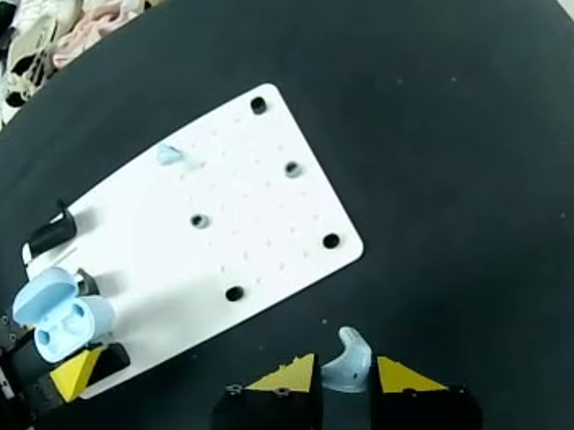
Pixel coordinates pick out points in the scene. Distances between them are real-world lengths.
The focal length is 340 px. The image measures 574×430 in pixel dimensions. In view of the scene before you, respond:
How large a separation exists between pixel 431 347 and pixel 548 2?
431 mm

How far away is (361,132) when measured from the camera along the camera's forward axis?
26.7cm

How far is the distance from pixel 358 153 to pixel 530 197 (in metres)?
0.161

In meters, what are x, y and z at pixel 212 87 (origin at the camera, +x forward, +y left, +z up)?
(0.285, 0.069, 0.112)

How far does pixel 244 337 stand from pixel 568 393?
315 mm

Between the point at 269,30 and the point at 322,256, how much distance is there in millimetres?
212

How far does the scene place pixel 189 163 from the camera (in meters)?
0.267

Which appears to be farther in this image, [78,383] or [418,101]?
[418,101]

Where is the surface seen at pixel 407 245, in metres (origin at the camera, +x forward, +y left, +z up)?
(0.252, -0.092, -0.023)

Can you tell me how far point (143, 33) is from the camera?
0.305m

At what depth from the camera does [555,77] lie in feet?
0.848

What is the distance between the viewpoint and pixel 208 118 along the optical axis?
27.1cm

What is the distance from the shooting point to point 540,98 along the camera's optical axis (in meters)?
0.257

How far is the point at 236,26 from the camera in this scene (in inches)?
11.54

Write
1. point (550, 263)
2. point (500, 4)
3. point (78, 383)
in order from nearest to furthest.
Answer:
point (78, 383) < point (550, 263) < point (500, 4)

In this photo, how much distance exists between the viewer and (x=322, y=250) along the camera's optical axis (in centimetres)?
24.8

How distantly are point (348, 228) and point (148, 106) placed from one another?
8.28 inches

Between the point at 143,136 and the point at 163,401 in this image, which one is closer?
the point at 163,401

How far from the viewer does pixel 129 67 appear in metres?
0.299

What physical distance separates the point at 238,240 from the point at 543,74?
34.1 cm

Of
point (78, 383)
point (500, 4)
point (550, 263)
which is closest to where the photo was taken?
point (78, 383)

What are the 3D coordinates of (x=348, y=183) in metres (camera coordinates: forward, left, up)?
(0.262, -0.047, 0.025)

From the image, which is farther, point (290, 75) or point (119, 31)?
point (119, 31)
